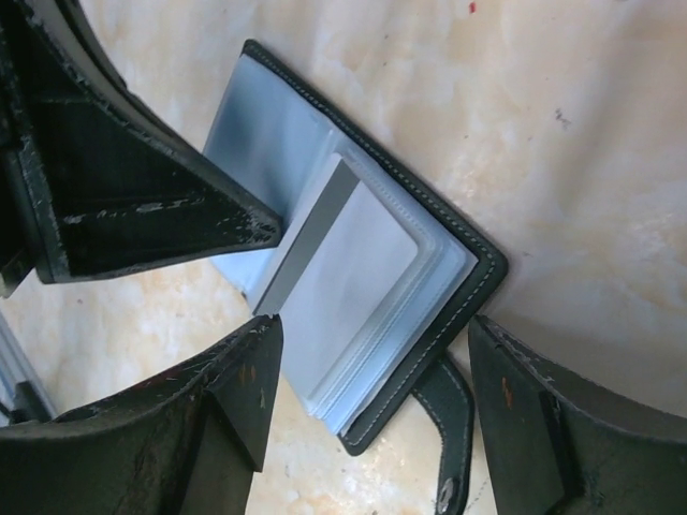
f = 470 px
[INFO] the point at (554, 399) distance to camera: 0.079 metres
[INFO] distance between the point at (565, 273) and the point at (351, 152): 0.089 metres
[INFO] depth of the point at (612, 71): 0.117 metres
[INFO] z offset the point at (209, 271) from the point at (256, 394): 0.139 metres
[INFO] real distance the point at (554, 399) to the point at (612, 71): 0.091 metres
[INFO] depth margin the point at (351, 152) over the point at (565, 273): 0.048 metres
